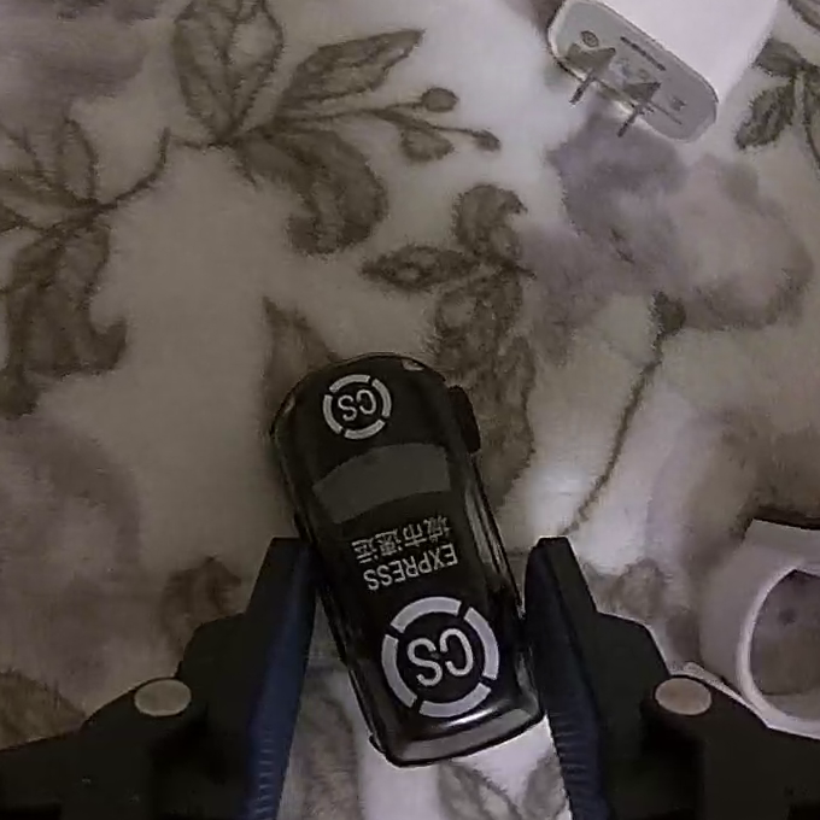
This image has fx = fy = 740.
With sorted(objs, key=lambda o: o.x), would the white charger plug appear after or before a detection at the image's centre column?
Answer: After.
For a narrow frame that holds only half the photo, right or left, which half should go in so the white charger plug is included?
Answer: Right.
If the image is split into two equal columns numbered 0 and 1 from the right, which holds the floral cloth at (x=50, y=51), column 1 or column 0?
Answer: Column 1.
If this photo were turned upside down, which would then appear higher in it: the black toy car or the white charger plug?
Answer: The black toy car.
